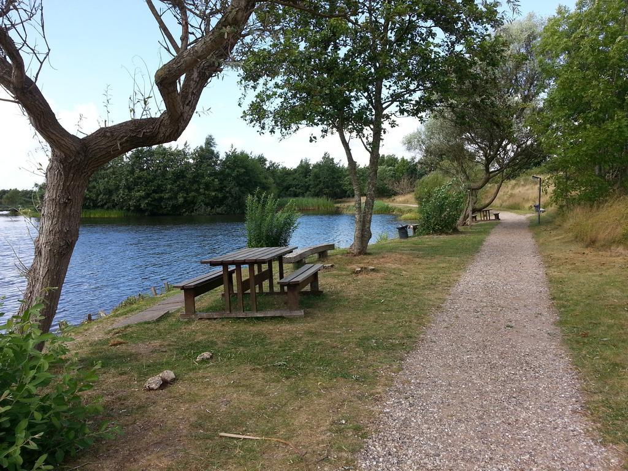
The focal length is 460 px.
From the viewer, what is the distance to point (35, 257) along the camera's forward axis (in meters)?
4.02

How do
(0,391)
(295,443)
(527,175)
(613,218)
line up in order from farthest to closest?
(527,175)
(613,218)
(295,443)
(0,391)

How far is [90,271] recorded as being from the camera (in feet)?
52.7

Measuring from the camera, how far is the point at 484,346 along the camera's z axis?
491cm

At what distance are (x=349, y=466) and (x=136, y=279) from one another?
1298cm

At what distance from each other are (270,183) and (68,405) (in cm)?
6257

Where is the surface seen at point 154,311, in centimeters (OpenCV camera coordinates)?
(-242, 115, 704)

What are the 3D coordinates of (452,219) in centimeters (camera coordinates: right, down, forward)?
(574, -68, 1923)

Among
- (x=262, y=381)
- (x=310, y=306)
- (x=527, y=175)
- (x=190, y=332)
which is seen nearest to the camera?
(x=262, y=381)

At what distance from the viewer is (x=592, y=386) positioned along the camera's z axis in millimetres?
3760

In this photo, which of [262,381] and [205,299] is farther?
[205,299]

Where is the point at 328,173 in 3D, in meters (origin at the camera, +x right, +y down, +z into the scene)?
(2.35, -10.04, 75.44)

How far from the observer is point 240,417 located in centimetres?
327

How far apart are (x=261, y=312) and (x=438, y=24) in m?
9.18

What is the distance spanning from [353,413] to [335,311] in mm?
3151

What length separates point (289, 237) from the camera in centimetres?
1481

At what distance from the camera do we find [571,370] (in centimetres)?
412

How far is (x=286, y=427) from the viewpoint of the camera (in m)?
3.11

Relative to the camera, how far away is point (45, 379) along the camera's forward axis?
2.46 meters

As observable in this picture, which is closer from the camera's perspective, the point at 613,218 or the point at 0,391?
the point at 0,391

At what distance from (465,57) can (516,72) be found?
1022 cm

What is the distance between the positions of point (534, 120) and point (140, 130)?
1740 centimetres
